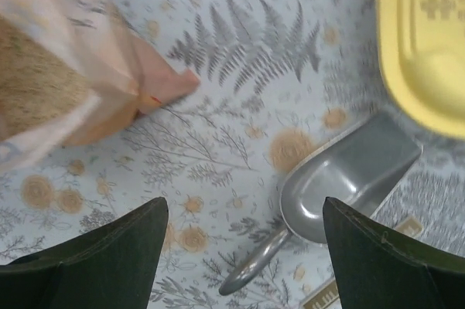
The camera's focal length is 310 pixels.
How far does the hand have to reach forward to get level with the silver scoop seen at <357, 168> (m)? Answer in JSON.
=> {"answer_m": 0.111}
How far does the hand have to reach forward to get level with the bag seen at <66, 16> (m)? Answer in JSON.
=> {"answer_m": 0.084}
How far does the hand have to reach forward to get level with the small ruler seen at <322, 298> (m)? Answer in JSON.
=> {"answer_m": 0.016}
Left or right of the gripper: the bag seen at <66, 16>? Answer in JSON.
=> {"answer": "left"}
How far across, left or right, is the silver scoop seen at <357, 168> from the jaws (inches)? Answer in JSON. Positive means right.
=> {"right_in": 4.3}
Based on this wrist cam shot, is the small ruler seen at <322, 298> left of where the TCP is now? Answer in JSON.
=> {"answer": false}
